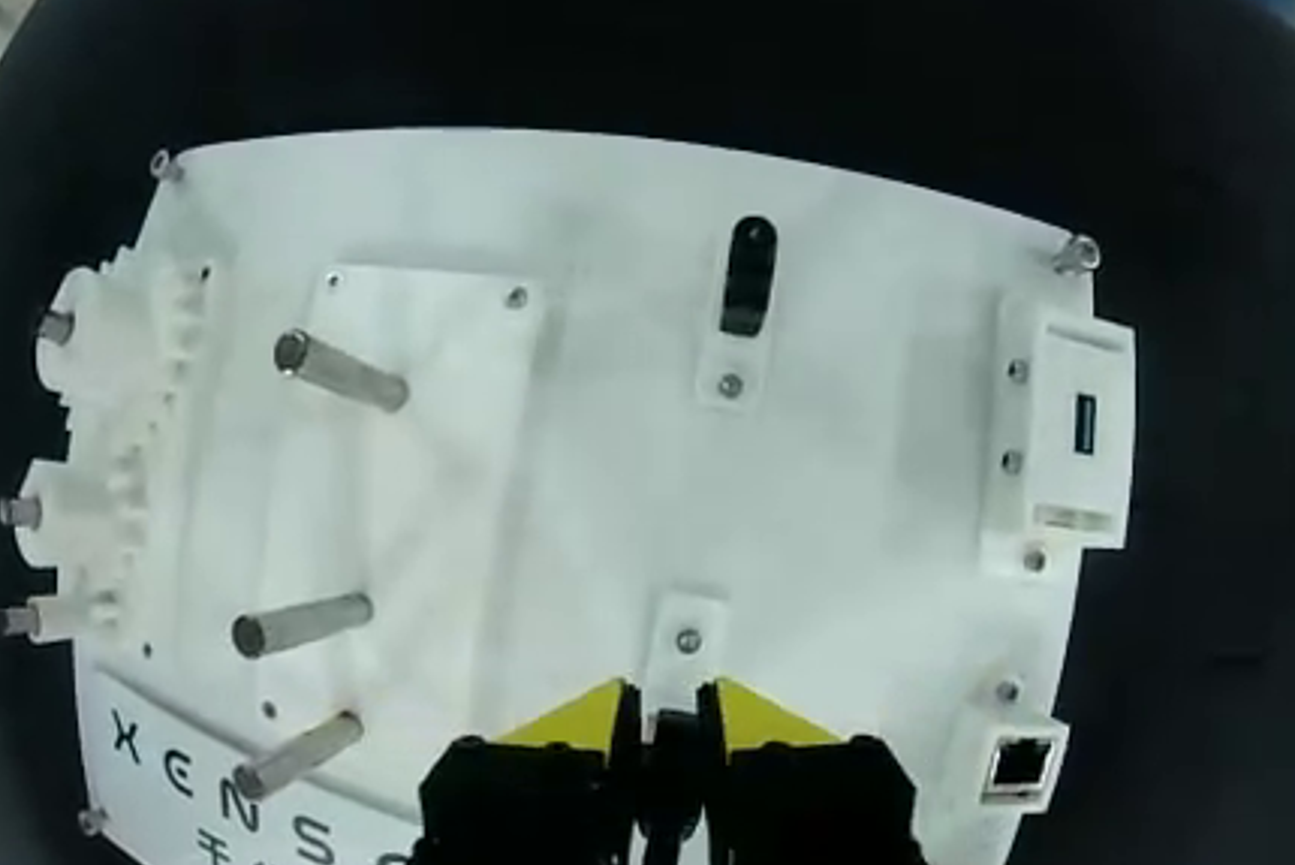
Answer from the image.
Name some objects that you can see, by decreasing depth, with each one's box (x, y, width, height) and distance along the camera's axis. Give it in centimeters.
1. metal peg: [1051, 235, 51, 39]; 13.4 cm
2. white ethernet port block: [982, 292, 153, 287]; 11.6 cm
3. metal peg: [232, 711, 132, 91]; 10.2 cm
4. metal peg: [274, 329, 136, 84]; 9.3 cm
5. metal peg: [232, 594, 141, 66]; 8.9 cm

